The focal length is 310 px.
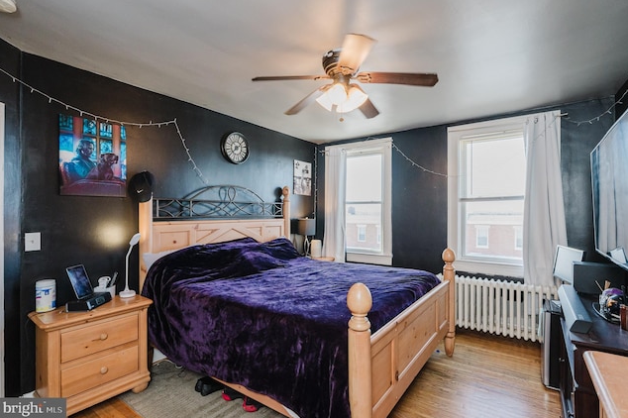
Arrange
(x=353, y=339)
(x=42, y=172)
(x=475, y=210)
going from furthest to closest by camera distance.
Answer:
(x=475, y=210) > (x=42, y=172) > (x=353, y=339)

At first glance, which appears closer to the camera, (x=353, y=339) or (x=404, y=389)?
(x=353, y=339)

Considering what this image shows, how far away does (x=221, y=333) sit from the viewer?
6.91 feet

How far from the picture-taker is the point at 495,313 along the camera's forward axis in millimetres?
3376

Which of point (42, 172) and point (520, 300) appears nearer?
point (42, 172)

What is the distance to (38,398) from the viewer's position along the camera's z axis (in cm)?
202

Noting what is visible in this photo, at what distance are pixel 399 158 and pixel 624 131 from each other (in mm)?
2502

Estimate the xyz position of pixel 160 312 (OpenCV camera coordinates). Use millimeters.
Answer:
(-1239, 839, 2510)

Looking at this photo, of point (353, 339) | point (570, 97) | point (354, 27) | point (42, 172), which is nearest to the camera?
point (353, 339)

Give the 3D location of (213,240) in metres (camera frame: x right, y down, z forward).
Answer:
(-1.08, 0.33, 3.32)

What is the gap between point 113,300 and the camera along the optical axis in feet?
8.04

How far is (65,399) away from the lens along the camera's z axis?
2009 millimetres

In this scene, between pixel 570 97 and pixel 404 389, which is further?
pixel 570 97

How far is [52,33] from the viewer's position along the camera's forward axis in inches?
78.4

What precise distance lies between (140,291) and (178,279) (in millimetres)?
542

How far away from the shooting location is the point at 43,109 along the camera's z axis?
2.31m

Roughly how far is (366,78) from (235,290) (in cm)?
176

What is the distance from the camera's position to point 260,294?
2.24 meters

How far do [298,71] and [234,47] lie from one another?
57 centimetres

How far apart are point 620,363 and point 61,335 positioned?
2793 millimetres

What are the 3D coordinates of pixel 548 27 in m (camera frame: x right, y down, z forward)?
(1.42, -1.10, 1.87)

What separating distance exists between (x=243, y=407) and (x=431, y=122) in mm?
3563

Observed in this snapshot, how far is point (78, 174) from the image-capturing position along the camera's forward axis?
2473 mm
